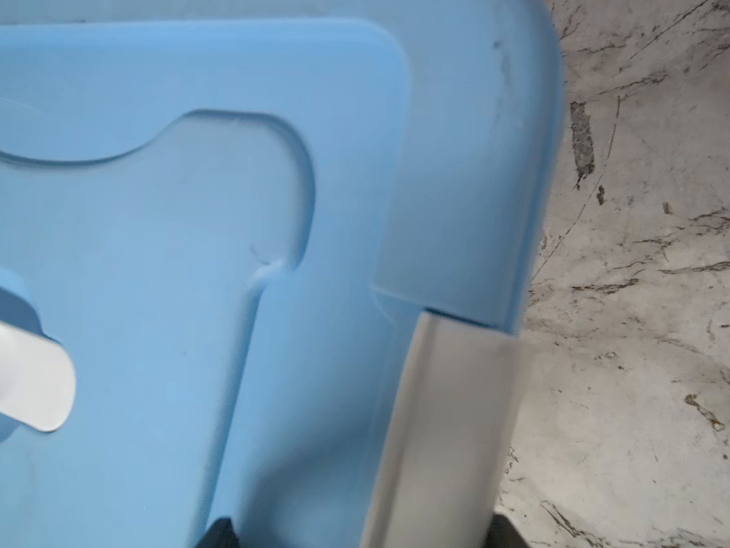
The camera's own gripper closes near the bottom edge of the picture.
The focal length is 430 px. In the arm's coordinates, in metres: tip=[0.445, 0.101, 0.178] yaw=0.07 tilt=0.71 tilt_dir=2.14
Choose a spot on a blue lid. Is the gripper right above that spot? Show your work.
Blue lid: pixel (211, 160)
Going straight down, the gripper lands at: (347, 545)
Offset right in the image ~ -0.029 m
Offset up in the image ~ 0.082 m
Image right, in the arm's axes = (cos(yaw), sin(yaw)) = (cos(0.07), sin(0.07)) = (0.998, 0.070)
Image up, in the arm's axes = (-sin(yaw), cos(yaw)) = (-0.070, 0.998)
Move = offset right * image right + offset up * image up = -0.029 * (0.998, 0.070) + 0.082 * (-0.070, 0.998) = (-0.035, 0.080) m
Goal = tip + move = (0.445, 0.101) + (-0.035, 0.080) = (0.410, 0.181) m
Length of the move = sqrt((-0.035)**2 + 0.080**2) = 0.087 m
Lined up (within 0.02 m)? 0.087 >= 0.02, so no
